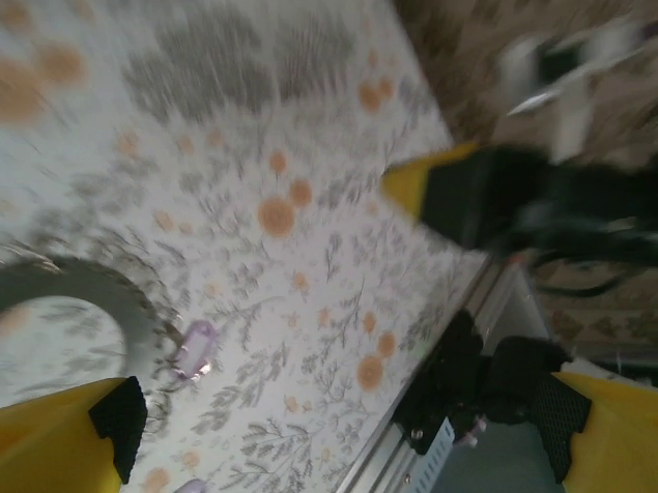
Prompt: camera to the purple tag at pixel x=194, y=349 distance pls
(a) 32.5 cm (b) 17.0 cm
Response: a

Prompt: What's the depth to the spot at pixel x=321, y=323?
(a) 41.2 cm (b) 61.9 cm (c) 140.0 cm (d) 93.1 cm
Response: a

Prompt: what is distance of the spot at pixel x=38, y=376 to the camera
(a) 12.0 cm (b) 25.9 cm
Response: b

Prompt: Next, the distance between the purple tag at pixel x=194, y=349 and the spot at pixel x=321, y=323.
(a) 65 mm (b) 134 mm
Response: b

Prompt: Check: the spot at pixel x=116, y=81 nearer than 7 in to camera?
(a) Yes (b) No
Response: b

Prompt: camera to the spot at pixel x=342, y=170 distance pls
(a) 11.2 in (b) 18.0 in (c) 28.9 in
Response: b

